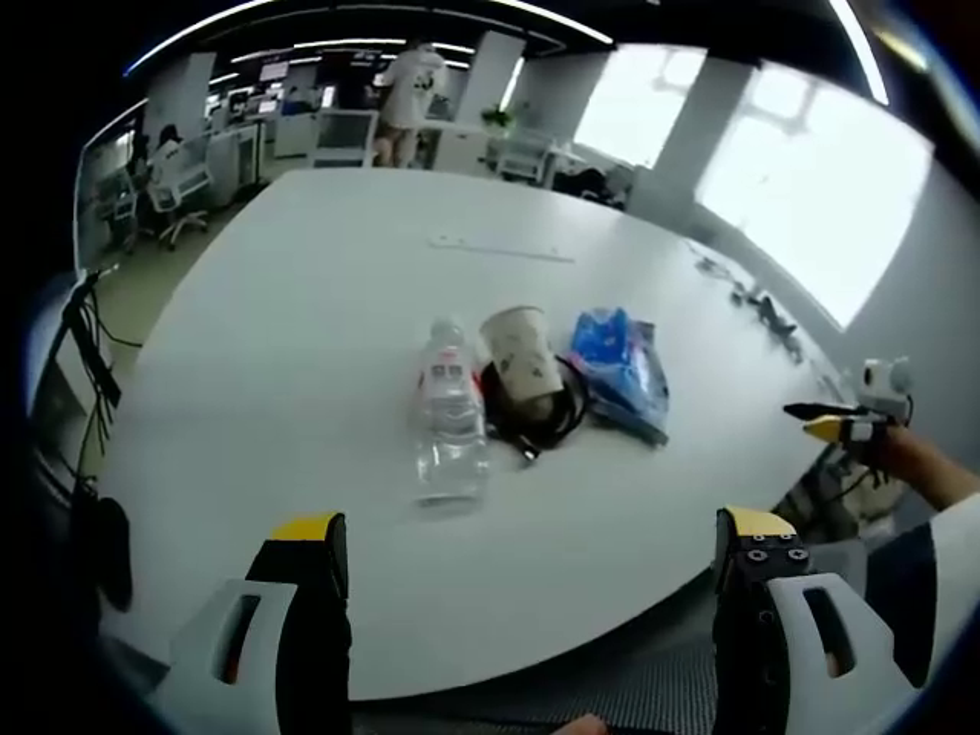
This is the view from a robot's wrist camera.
**If a gripper meant to grasp the rightmost of the blue packet seen at (614,352) or the bottle seen at (454,458) in the image slipped onto the other one, which did it end up grasping?
(A) the blue packet
(B) the bottle**
(B)

**If fog creeps into the image from the bottom edge, which of the bottle seen at (454,458) or the paper cup is swallowed first?
(A) the paper cup
(B) the bottle**
(B)

**To nest the blue packet seen at (614,352) onto the bottle seen at (454,458), which horizontal direction must the blue packet seen at (614,352) move as the camera sees it: left or right?
(A) right
(B) left**
(B)

